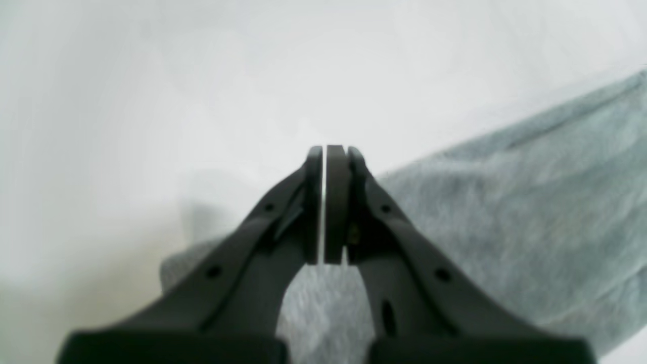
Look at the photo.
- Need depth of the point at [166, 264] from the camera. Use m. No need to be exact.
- 0.18 m
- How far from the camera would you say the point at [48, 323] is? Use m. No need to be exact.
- 0.18 m
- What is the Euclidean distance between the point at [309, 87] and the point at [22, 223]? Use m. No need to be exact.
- 0.24 m
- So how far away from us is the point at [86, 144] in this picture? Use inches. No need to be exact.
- 9 in
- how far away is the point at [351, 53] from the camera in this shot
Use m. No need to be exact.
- 0.22 m
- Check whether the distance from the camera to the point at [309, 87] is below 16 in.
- Yes
